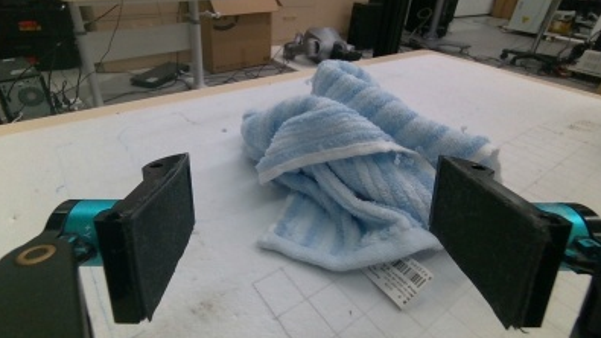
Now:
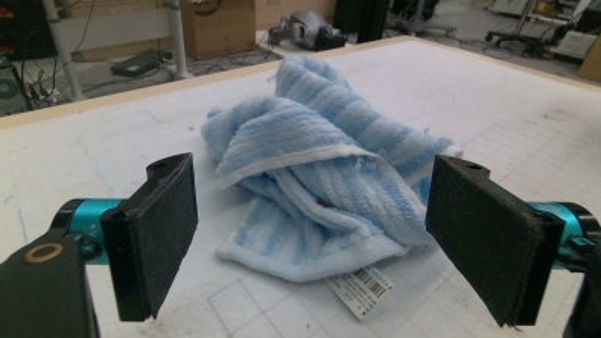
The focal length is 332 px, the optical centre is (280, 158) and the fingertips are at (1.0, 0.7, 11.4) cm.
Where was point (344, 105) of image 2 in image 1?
[382, 105]
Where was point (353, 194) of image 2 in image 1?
[392, 188]
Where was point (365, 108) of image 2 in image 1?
[403, 108]
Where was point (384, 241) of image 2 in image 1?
[423, 233]
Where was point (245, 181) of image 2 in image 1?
[282, 178]
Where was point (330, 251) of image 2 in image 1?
[370, 242]
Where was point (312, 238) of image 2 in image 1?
[350, 231]
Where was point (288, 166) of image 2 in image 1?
[327, 162]
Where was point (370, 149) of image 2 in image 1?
[407, 146]
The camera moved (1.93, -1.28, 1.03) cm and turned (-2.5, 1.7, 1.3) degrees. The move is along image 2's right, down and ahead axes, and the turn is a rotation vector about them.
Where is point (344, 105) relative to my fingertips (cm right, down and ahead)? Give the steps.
Same point in image 1: (382, 105)
Lens distortion: small
Corrected for the turn = (382, 105) rotated by (2.5, -1.7, -1.3) degrees = (371, 88)
Shift in x = 371 - 344 = 27 px
Pixels from centre = 371 - 280 = 91 px
Depth = (focal length * move right - pixels from centre * move ahead) / shift = (332 * 1.93 - 91 * 1.03) / 27 = (640.76 - 93.73) / 27 = 547.03 / 27 = 20.3 cm
Right of the camera = (x - centre x) * depth / focal length = (344 - 280) * 20.3 / 332 = 3.9 cm
Down from the camera = (y - centre y) * depth / focal length = (105 - 158) * 20.3 / 332 = -3.2 cm
Offset = (right, down, depth) - fingertips = (3.9, -3.2, 20.3) - (1.0, 0.7, 11.4) = (2.9, -3.9, 8.9) cm
Between the fingers? no
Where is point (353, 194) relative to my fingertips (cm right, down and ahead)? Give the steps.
Same point in image 1: (392, 188)
Lens distortion: small
Corrected for the turn = (392, 188) rotated by (2.5, -1.7, -1.3) degrees = (381, 171)
Shift in x = 381 - 353 = 28 px
Pixels from centre = 381 - 280 = 101 px
Depth = (focal length * move right - pixels from centre * move ahead) / shift = (332 * 1.93 - 101 * 1.03) / 28 = (640.76 - 104.03) / 28 = 536.73 / 28 = 19.2 cm
Right of the camera = (x - centre x) * depth / focal length = (353 - 280) * 19.2 / 332 = 4.2 cm
Down from the camera = (y - centre y) * depth / focal length = (194 - 158) * 19.2 / 332 = 2.1 cm
Offset = (right, down, depth) - fingertips = (4.2, 2.1, 19.2) - (1.0, 0.7, 11.4) = (3.2, 1.4, 7.8) cm
Between the fingers? no
